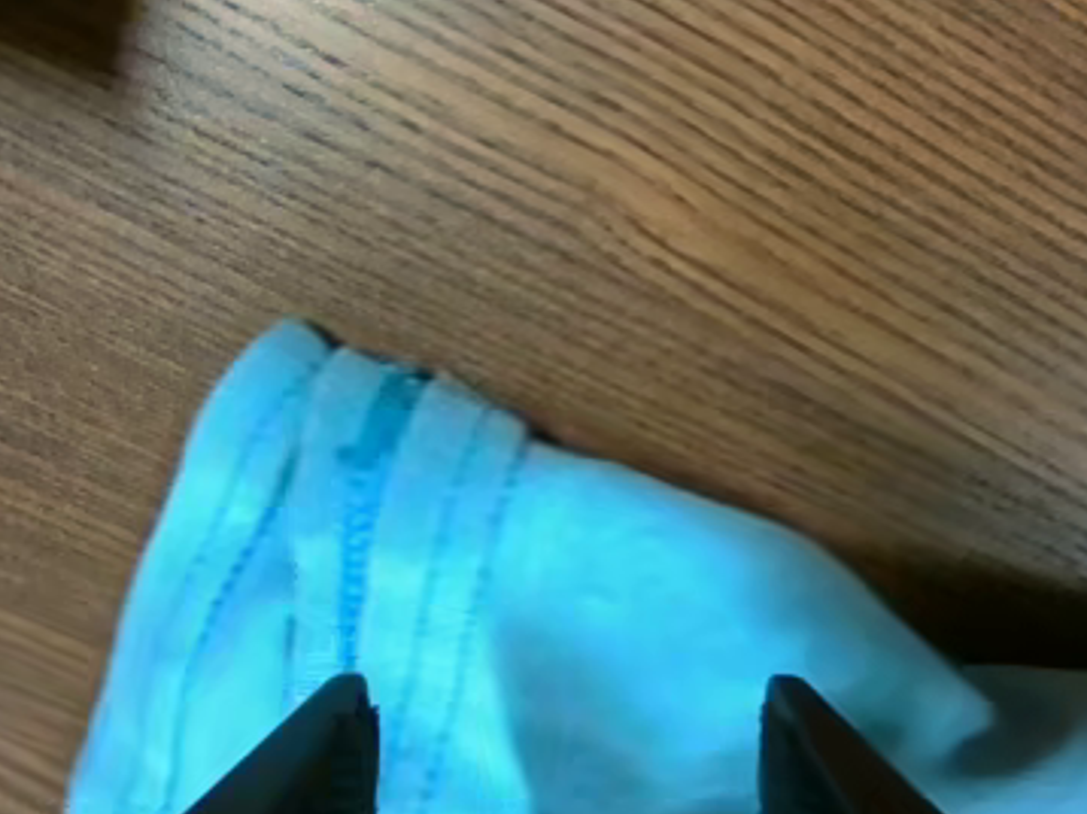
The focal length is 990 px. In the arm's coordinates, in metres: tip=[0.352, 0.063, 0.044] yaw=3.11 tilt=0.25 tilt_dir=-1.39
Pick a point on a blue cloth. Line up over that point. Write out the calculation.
Blue cloth: at (563, 605)
Going straight down, the gripper lands at: (587, 539)
Offset right in the picture ≈ -0.003 m
Offset up in the picture ≈ -0.010 m
Picture right, in the arm's axes = (cos(yaw), sin(yaw)) = (cos(3.11), sin(3.11)) = (-1.000, 0.032)
Picture up, in the arm's axes = (-sin(yaw), cos(yaw)) = (-0.032, -1.000)
Move = offset right * picture right + offset up * picture up = -0.003 * (-1.000, 0.032) + (-0.010) * (-0.032, -1.000) = (0.003, 0.010) m
New position = tip + move = (0.352, 0.063) + (0.003, 0.010) = (0.355, 0.073) m
Length of the move = sqrt(0.003^2 + 0.010^2) = 0.010 m
Lined up before moving (within 0.02 m)? 0.010 < 0.02, so yes
